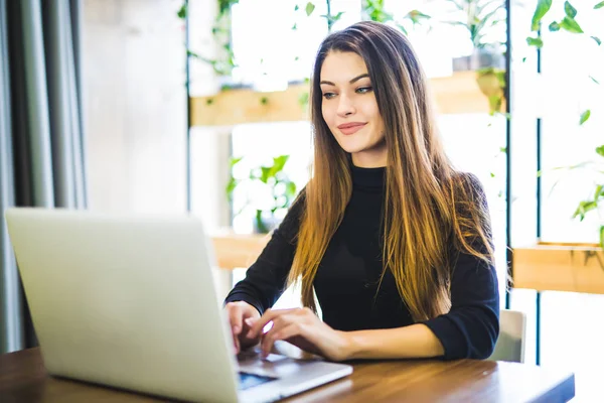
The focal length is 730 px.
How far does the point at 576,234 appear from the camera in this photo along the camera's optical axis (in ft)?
8.51

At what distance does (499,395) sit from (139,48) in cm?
283

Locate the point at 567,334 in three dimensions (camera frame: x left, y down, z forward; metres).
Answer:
(-0.97, 0.49, 2.69)

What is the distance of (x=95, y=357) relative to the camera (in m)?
1.06

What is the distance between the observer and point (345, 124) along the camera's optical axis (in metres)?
1.65

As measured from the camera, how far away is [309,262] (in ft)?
5.57

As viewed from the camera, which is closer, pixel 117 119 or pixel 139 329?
pixel 139 329

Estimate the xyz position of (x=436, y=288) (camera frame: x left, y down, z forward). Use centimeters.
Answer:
(-29, 19, 158)

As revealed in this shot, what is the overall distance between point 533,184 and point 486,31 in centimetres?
58

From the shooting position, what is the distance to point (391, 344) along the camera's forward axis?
1249 mm

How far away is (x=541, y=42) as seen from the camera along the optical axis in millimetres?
2422

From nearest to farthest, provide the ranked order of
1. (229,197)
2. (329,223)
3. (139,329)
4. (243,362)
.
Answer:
1. (139,329)
2. (243,362)
3. (329,223)
4. (229,197)

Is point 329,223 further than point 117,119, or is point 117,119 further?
point 117,119

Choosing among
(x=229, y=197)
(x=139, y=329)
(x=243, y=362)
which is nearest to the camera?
(x=139, y=329)

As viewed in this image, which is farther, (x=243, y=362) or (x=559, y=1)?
(x=559, y=1)

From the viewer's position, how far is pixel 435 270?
1.57 metres

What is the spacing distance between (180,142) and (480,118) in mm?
1565

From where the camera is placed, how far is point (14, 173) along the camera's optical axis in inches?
110

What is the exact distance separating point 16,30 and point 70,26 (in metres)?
0.24

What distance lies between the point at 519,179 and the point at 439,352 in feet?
4.92

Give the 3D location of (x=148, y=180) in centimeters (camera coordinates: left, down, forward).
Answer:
(74, -10, 350)

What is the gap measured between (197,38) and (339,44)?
2.07 meters

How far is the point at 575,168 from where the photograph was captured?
2434mm
